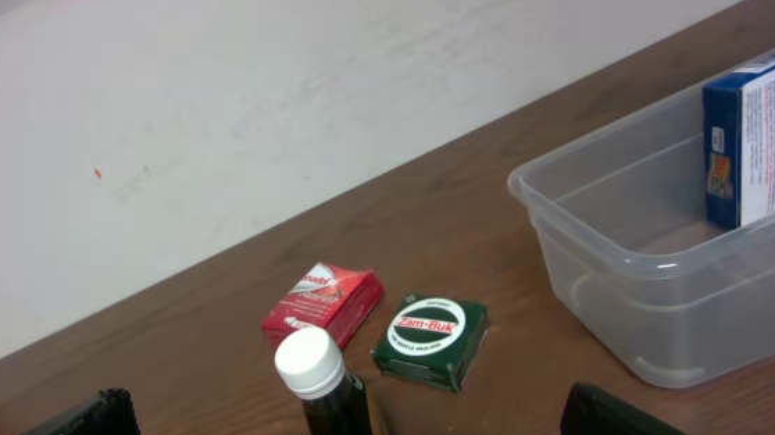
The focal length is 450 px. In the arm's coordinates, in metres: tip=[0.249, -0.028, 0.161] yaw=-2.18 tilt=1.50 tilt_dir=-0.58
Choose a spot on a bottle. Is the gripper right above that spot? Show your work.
Bottle: pixel (349, 424)
Where the gripper would land: below the picture
Offset right in the picture: about -0.034 m
Offset up in the picture: about 0.080 m
Picture right, in the arm's axes = (cos(yaw), sin(yaw)) = (cos(-2.18), sin(-2.18)) = (-0.572, -0.820)
Picture up, in the arm's axes = (-sin(yaw), cos(yaw)) = (0.820, -0.572)
Move = offset right * picture right + offset up * picture up = -0.034 * (-0.572, -0.820) + 0.080 * (0.820, -0.572) = (0.085, -0.018) m
Goal = tip + move = (0.249, -0.028) + (0.085, -0.018) = (0.334, -0.046) m
Length of the move = sqrt(0.085^2 + (-0.018)^2) = 0.087 m
Lined up (within 0.02 m)? 0.087 >= 0.02, so no
